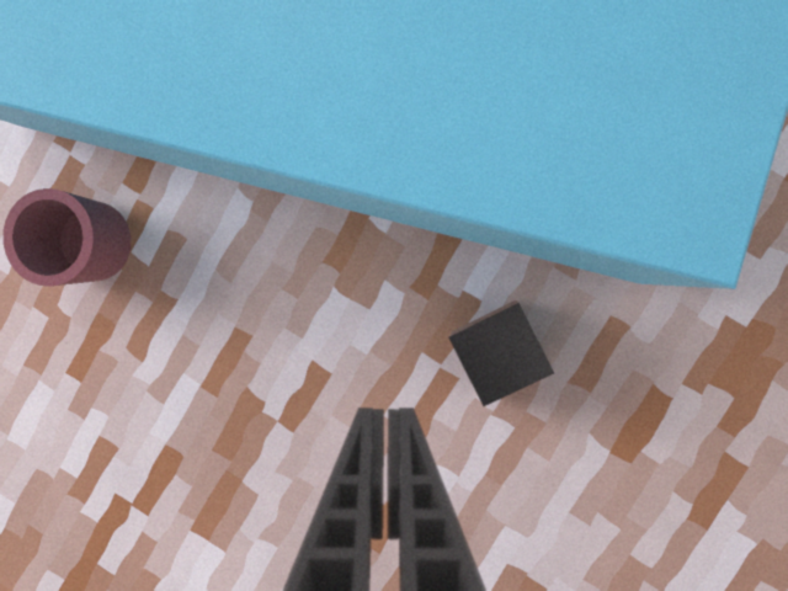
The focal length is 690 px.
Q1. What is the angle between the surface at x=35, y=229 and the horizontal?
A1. 87 degrees

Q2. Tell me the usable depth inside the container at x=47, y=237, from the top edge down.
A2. 27 mm

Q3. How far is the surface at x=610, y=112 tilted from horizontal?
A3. 0 degrees

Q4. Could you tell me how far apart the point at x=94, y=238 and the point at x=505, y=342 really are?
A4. 153 mm

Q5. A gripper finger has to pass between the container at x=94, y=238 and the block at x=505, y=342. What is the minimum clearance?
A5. 133 mm

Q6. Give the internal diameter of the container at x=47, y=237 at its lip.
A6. 28 mm

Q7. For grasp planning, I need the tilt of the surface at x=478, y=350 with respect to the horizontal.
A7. 0 degrees

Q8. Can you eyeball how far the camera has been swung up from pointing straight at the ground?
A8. 8 degrees

